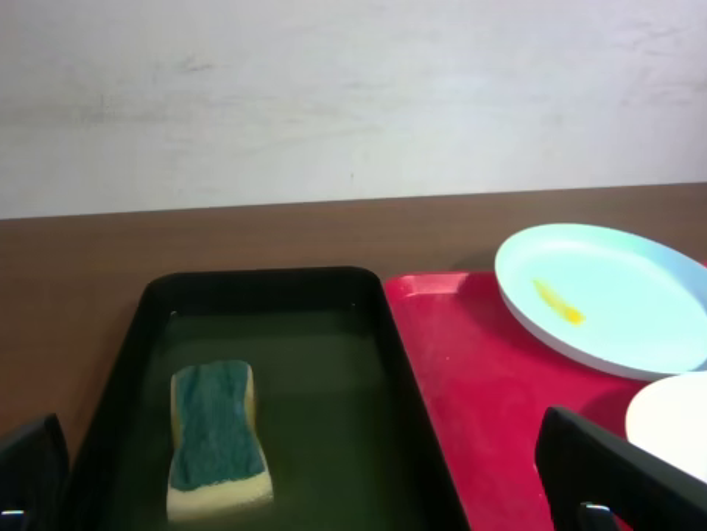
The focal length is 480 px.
Question: L/R offset to the sponge at pixel (x=220, y=477) from the tips?
Answer: 43 millimeters left.

Question: L/R offset to the white plate at pixel (x=609, y=295) from the tips?
Answer: 260 millimeters right.

Question: L/R offset to the red tray at pixel (x=491, y=375) from the tips?
Answer: 134 millimeters right.

Question: Along the line the hand is pointing, how far ahead of the fingertips does the white plate at pixel (x=609, y=295) lie?
Answer: 285 millimeters.

Question: Need the vertical delta between the gripper's pointing axis and the sponge at pixel (x=220, y=477) in tool coordinates.
Answer: 130 millimeters down.

Question: How deep is the red tray at pixel (x=491, y=375) relative to the fingertips, in the gripper's pointing direction?
Answer: 204 millimeters.

